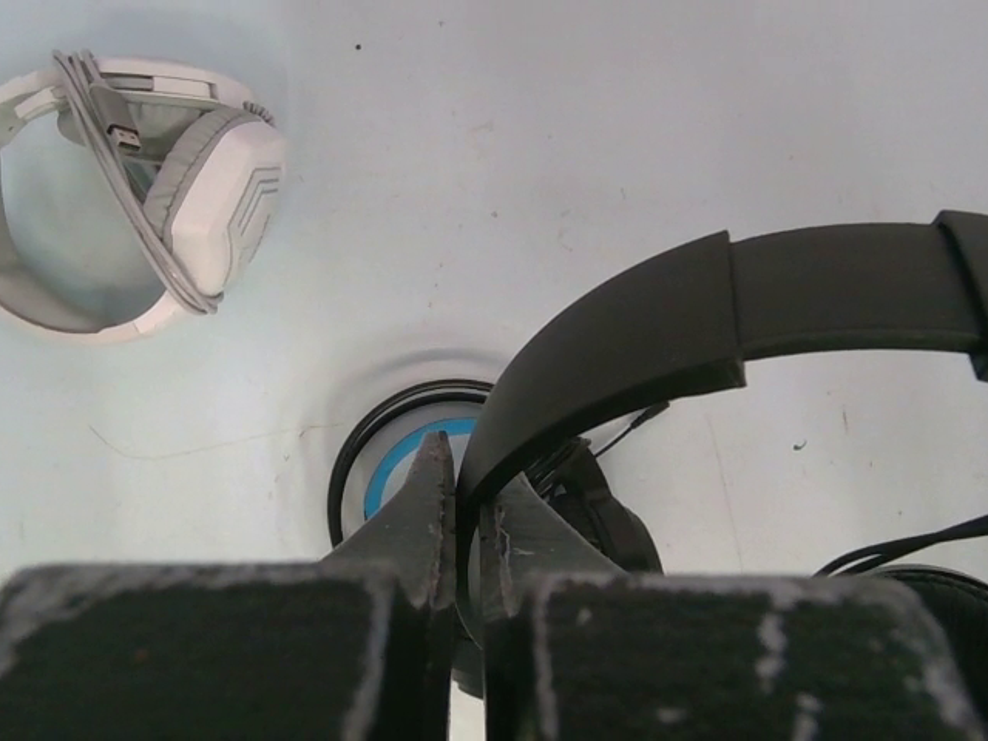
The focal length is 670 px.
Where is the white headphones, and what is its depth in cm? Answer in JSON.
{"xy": [170, 122], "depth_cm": 38.7}
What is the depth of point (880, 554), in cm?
51.0
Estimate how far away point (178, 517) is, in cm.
44.1
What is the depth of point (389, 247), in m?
0.488
